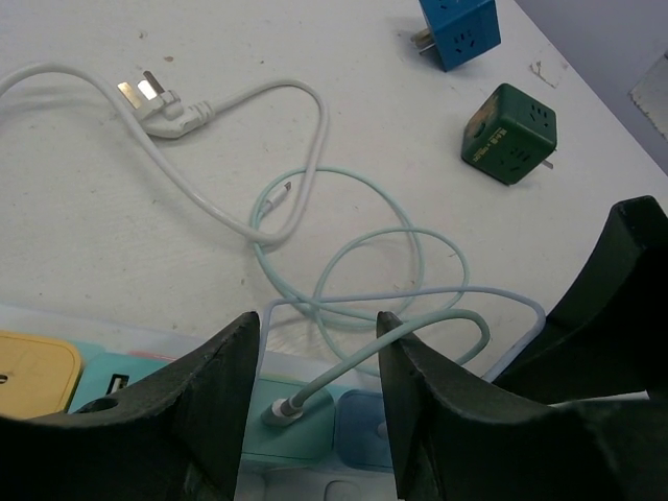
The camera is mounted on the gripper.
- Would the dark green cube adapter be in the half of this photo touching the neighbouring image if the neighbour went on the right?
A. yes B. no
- A. yes
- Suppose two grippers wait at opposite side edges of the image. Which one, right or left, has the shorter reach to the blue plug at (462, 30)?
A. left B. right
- B. right
